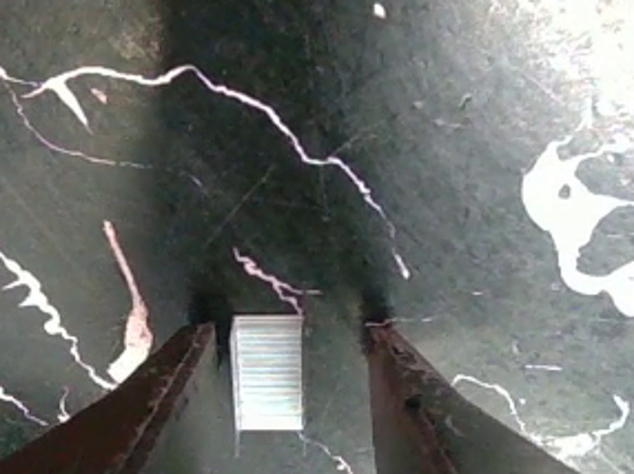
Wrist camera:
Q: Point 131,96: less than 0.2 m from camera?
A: yes
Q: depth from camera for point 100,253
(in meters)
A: 0.144 m
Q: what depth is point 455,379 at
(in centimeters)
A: 15.5 cm
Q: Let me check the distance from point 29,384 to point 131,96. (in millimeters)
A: 60 mm
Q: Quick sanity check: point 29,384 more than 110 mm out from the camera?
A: yes
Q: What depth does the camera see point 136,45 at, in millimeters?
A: 128 mm
